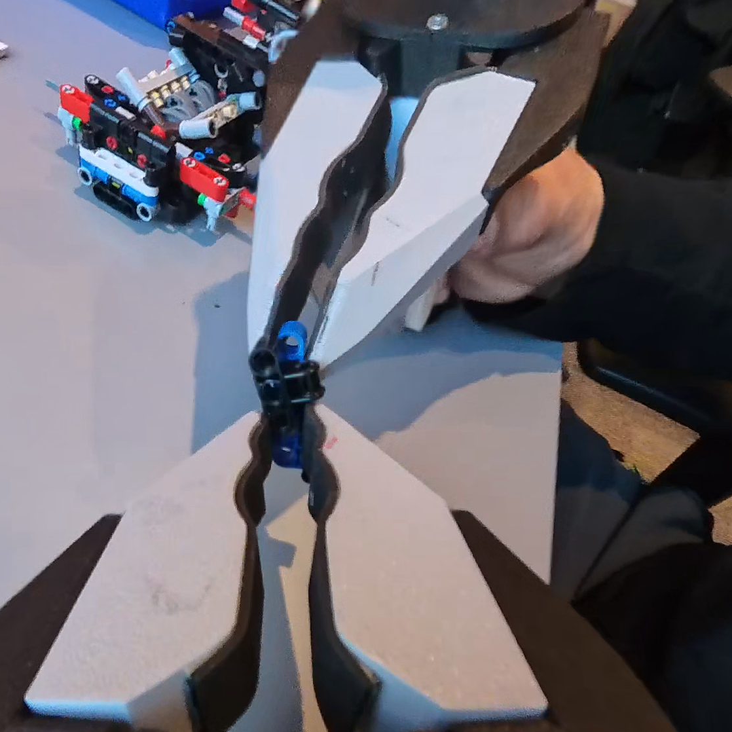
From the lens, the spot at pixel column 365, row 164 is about 17 cm away.
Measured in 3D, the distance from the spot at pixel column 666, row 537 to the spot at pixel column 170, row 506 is 39 cm.
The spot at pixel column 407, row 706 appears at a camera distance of 6 cm.
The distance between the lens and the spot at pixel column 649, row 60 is 101 cm.
